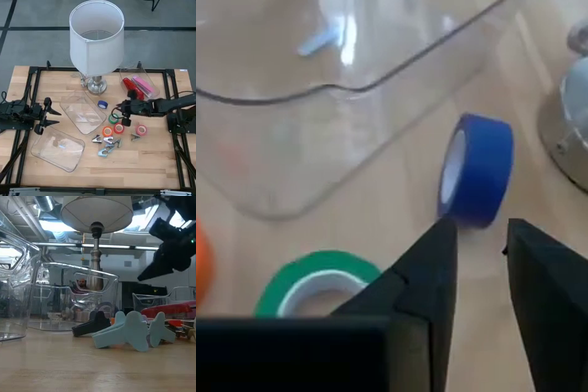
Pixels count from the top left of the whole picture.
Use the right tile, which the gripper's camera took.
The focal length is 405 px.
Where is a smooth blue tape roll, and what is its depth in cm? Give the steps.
Pixel: (478, 169)
Edges: (462, 225), (489, 118)
Apparent size = sqrt((489 - 462)^2 + (225 - 118)^2) = 110 px
Real size: about 5.9 cm
Depth = focal length * real size / apparent size = 405 * 5.9 / 110 = 21.7 cm
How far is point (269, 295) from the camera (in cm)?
17.2
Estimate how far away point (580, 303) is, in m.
0.063
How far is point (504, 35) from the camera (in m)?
0.357
